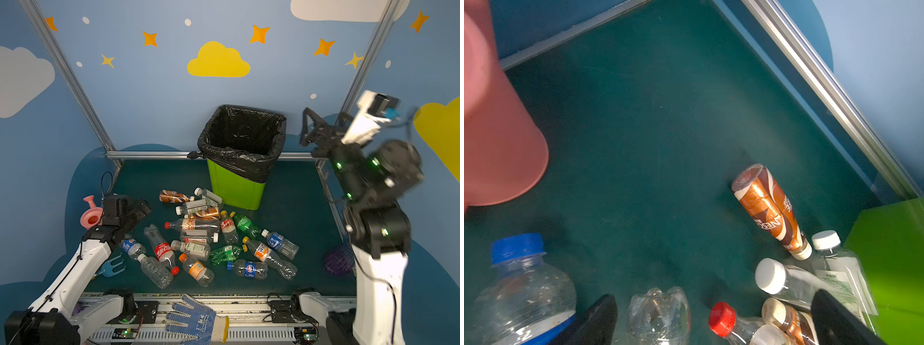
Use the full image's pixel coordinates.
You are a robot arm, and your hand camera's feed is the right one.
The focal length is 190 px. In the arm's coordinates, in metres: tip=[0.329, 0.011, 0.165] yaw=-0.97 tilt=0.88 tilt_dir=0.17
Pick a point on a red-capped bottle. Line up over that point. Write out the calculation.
Red-capped bottle: at (720, 317)
Where the gripper would land: (648, 274)
Error right in the picture: about 0.072 m
Error up in the picture: about -0.041 m
Picture right, in the arm's axes = (cos(yaw), sin(yaw)) = (cos(-0.97), sin(-0.97)) = (0.565, -0.825)
Picture up, in the arm's axes = (-sin(yaw), cos(yaw)) = (0.825, 0.565)
Move = error right * picture right + error up * picture up = 0.072 * (0.565, -0.825) + (-0.041) * (0.825, 0.565) = (0.007, -0.083) m
Target = tip + move = (0.329, 0.011) + (0.007, -0.083) = (0.336, -0.072) m
Distance to move = sqrt(0.007^2 + (-0.083)^2) = 0.083 m
Already lined up (within 0.02 m)? 0.083 >= 0.02, so no
